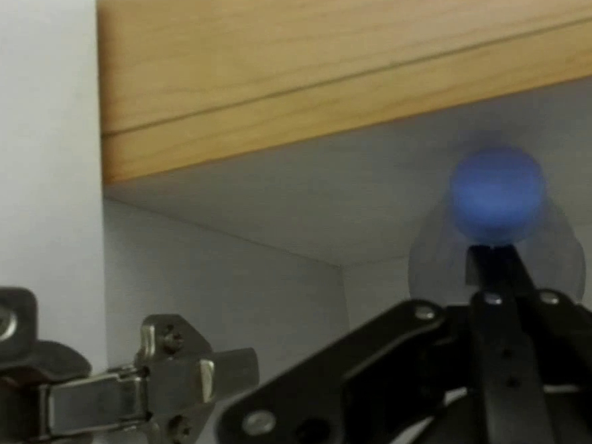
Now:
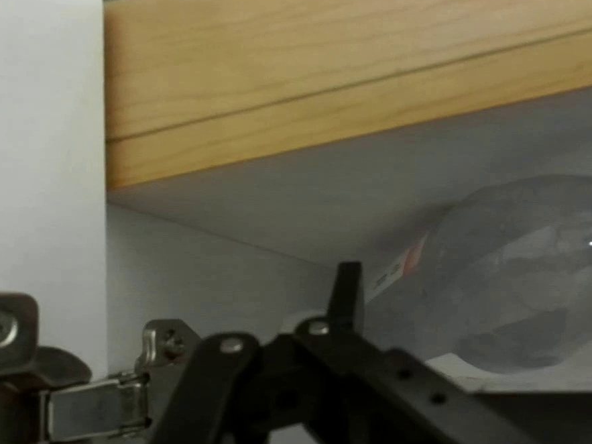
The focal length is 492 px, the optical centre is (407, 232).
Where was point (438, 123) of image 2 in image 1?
[433, 114]
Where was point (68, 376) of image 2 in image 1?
[67, 370]
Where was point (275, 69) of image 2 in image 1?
[270, 62]
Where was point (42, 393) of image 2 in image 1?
[42, 387]
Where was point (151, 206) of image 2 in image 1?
[147, 201]
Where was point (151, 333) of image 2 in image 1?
[149, 327]
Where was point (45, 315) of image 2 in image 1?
[44, 310]
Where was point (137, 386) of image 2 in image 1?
[137, 380]
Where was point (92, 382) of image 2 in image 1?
[92, 376]
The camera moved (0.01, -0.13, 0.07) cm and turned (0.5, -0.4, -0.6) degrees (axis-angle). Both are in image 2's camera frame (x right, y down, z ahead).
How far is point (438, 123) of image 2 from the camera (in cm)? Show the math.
Same point in image 1: (433, 114)
Lens distortion: small
Corrected for the turn = (433, 114) rotated by (-0.5, 0.4, 0.6) degrees = (438, 119)
Disparity in y = 119 - 123 = -4 px, too small to triangulate
Depth by eye: about 14.5 cm
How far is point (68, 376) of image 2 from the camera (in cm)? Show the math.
Same point in image 1: (67, 370)
Lens distortion: small
Corrected for the turn = (67, 370) rotated by (-0.5, 0.4, 0.6) degrees = (70, 370)
Disparity in y = 370 - 376 = -6 px, too small to triangulate
Depth by eye: about 12.8 cm
